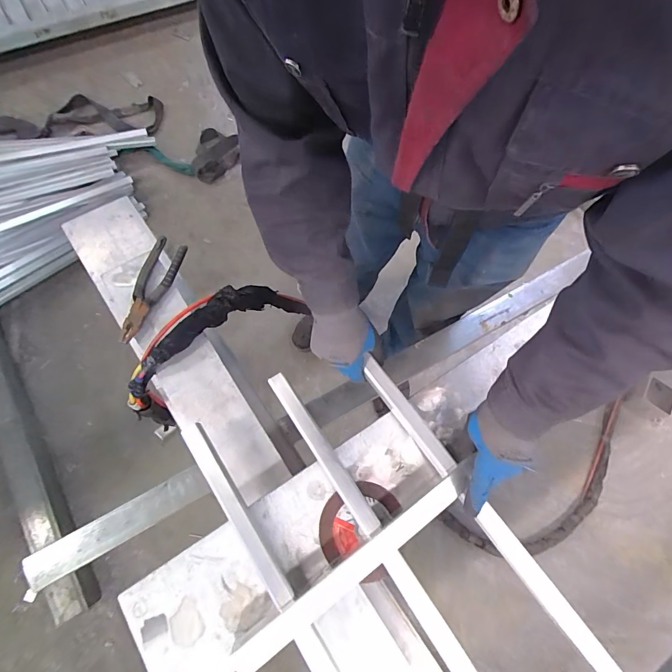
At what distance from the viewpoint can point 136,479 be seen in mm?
1216

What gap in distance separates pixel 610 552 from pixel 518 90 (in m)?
1.469

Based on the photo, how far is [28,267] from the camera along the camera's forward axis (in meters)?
1.615

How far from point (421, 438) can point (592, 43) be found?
18.81 inches

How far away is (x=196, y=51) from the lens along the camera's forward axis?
159.5 centimetres

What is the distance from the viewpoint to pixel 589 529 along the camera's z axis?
4.040 feet

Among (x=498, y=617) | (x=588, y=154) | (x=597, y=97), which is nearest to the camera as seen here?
(x=597, y=97)

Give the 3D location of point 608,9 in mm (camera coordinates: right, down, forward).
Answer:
(124, -149, 173)

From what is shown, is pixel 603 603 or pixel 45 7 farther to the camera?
pixel 603 603

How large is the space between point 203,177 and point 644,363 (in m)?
1.523

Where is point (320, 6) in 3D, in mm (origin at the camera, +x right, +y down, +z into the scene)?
(-12, -227, 256)

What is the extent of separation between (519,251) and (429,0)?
0.489 metres

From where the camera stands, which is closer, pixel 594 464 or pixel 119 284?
pixel 119 284

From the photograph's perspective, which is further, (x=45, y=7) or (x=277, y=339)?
(x=277, y=339)

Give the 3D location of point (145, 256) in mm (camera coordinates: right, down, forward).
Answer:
(-349, -146, 683)

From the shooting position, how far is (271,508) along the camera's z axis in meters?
0.530

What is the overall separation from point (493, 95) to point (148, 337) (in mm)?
605

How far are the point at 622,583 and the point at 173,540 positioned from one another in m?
1.393

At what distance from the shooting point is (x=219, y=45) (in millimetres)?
349

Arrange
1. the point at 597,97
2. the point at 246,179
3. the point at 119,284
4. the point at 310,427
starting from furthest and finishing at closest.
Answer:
the point at 119,284 > the point at 310,427 > the point at 246,179 > the point at 597,97

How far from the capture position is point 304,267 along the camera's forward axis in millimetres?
494

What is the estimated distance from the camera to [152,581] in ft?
1.620

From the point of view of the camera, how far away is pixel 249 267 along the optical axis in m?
1.352
